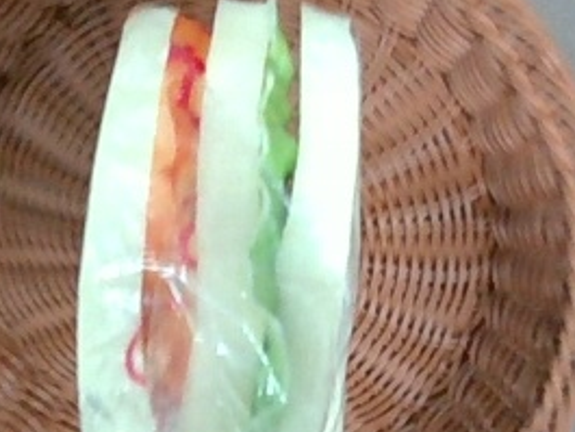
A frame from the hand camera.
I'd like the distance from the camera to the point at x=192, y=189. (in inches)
I'd say 6.2 inches.
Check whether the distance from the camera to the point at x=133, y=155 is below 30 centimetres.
yes
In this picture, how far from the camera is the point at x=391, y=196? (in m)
It's 0.324 metres away.
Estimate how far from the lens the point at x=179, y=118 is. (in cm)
Approximately 16.5 centimetres.
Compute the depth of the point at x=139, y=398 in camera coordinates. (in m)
It's about 0.145 metres away.
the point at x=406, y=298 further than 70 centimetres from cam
no
